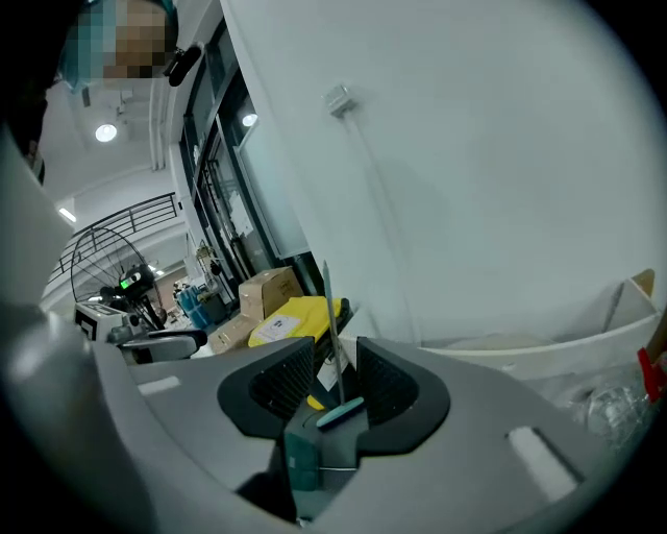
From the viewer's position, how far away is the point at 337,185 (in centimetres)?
51.4

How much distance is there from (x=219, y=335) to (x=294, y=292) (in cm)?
65.1

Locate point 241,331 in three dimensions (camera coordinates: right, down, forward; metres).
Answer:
(-0.597, 0.435, 0.895)

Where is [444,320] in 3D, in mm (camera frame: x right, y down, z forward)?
(397, 203, 479)

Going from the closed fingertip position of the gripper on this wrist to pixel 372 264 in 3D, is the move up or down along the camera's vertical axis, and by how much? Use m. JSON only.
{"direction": "up", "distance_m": 0.052}

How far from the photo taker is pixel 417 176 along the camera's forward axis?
0.373 m

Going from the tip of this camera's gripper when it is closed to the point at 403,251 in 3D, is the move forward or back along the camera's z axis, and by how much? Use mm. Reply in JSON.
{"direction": "forward", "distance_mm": 375}

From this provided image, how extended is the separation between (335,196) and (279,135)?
0.377 meters

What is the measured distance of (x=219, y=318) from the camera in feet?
9.355

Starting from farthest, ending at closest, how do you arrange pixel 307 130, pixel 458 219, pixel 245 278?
pixel 245 278 > pixel 307 130 > pixel 458 219

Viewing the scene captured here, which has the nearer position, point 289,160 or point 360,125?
point 360,125

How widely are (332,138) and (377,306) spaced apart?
64.7 cm

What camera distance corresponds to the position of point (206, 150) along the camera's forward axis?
158.7 cm

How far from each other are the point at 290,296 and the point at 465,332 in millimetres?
998

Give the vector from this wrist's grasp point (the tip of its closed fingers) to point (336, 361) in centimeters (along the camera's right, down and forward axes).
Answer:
(1.7, 32.4, 44.9)

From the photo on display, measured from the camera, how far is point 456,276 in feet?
1.341

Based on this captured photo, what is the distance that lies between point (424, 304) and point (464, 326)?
6.73 inches

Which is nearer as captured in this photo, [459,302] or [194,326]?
[459,302]

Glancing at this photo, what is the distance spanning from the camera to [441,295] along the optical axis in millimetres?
458

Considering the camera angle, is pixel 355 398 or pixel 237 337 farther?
pixel 237 337

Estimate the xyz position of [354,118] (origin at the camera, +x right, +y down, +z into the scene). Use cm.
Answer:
(6.6, -45.0, 38.3)

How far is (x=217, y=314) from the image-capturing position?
283.6 cm

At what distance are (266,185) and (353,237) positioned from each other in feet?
3.725

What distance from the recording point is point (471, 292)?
39.3 centimetres

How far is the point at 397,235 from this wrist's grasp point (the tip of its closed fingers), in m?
0.445

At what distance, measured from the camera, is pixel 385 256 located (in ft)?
1.720

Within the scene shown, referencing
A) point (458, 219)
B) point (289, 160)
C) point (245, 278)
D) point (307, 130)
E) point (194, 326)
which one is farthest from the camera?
point (194, 326)
